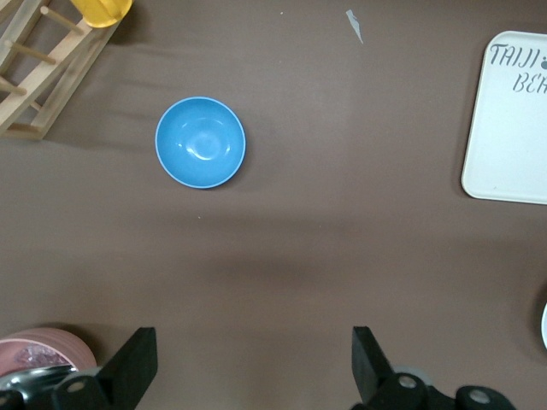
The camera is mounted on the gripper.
The blue bowl seen at (201, 142) sits on which side of the fingers, left or right?
A. left
B. right
A
Homework: in the wrist camera image, how far above or below the gripper axis is the blue bowl seen at (201, 142)?
A. 13.6 cm up
B. 13.6 cm down
A
If the gripper moves 60 cm in the direction it points, is it still short of the blue bowl seen at (201, 142), or not?
A. No
B. Yes
A
